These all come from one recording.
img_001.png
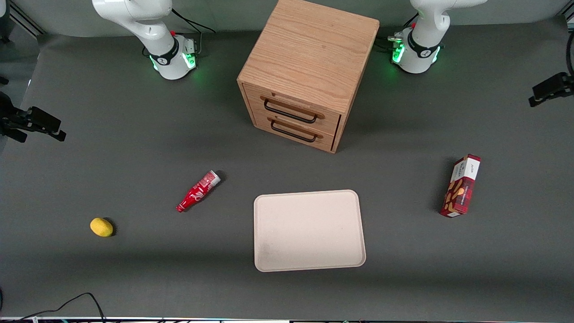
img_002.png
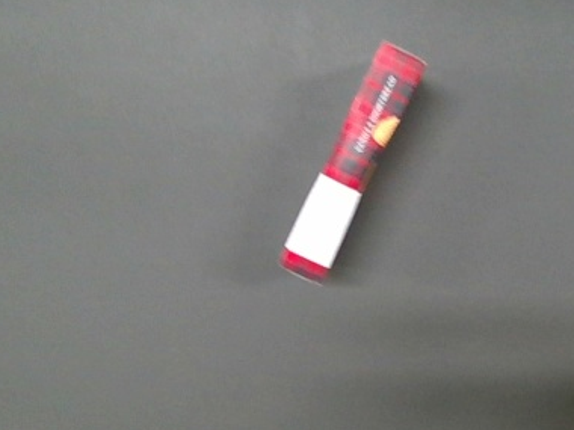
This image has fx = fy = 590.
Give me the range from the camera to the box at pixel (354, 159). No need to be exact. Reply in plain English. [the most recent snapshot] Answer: The box at pixel (354, 159) has a depth from the camera of 20in.
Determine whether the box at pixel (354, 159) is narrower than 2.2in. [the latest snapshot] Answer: Yes.
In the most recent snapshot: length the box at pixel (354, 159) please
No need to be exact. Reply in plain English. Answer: Physically, the box at pixel (354, 159) is about 8in in length.
